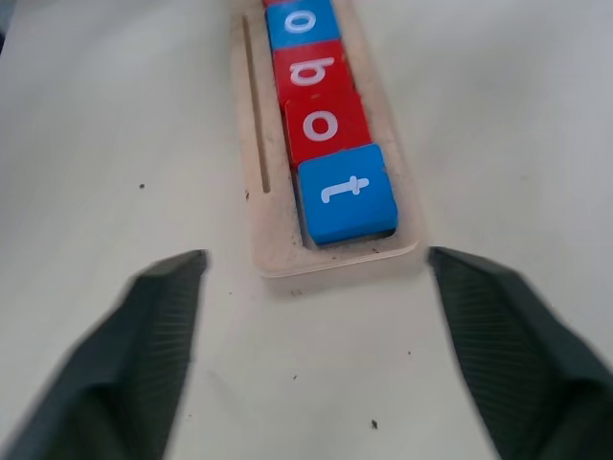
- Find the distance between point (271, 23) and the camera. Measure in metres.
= 0.185
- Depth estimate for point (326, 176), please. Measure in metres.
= 0.142
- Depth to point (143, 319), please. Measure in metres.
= 0.065
